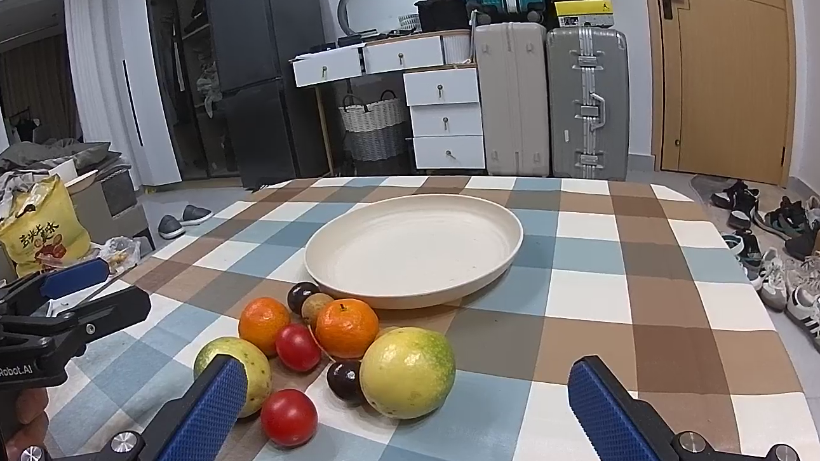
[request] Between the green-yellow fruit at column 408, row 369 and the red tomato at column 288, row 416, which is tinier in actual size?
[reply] the red tomato
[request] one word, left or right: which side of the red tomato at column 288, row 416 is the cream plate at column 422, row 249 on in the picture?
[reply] right
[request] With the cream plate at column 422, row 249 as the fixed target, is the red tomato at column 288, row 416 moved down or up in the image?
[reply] up
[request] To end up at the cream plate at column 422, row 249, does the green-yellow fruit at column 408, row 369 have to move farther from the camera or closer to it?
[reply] farther
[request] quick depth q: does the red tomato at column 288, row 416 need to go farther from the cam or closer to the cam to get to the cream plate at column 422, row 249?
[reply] farther
